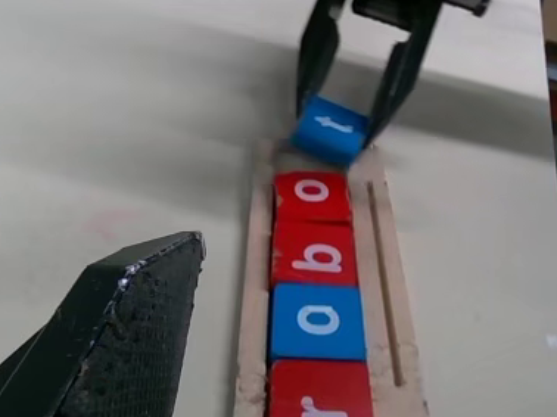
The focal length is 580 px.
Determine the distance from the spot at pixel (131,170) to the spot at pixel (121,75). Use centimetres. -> 8.5 centimetres
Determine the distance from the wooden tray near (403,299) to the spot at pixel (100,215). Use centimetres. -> 12.9 centimetres
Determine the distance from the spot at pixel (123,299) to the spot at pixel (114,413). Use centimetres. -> 1.3 centimetres
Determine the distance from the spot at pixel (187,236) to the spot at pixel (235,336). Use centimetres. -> 11.5 centimetres
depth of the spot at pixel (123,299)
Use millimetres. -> 74 millimetres
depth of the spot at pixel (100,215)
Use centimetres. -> 25.2 centimetres
